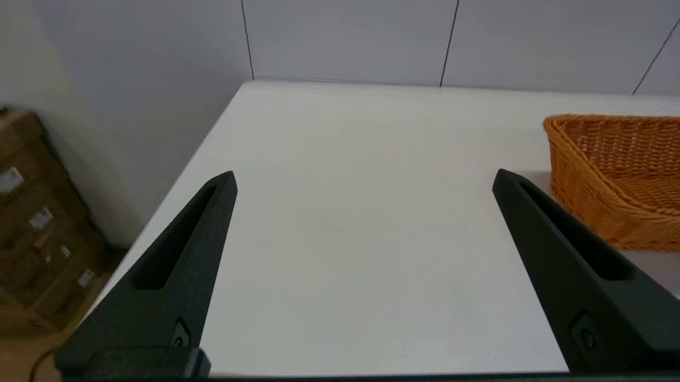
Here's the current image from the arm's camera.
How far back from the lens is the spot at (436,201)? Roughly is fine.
0.44m.
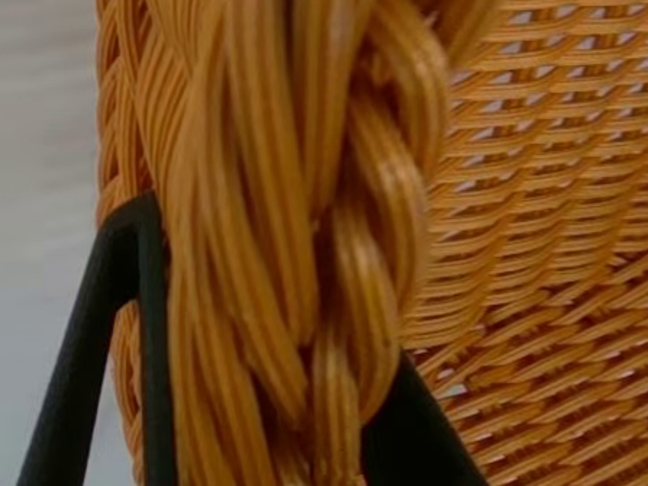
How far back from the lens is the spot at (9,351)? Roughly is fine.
0.21m.
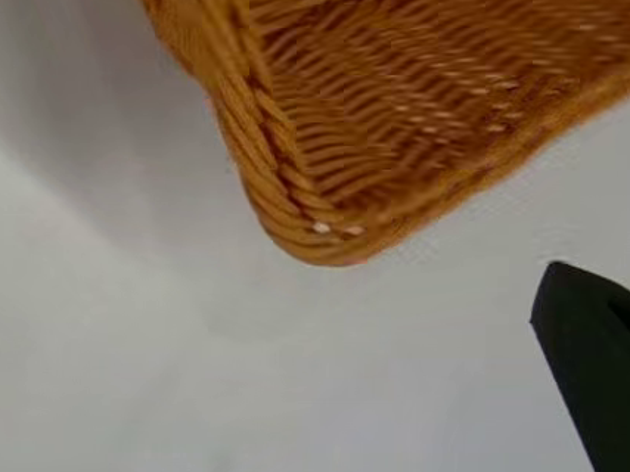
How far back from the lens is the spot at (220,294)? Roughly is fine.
0.34m.
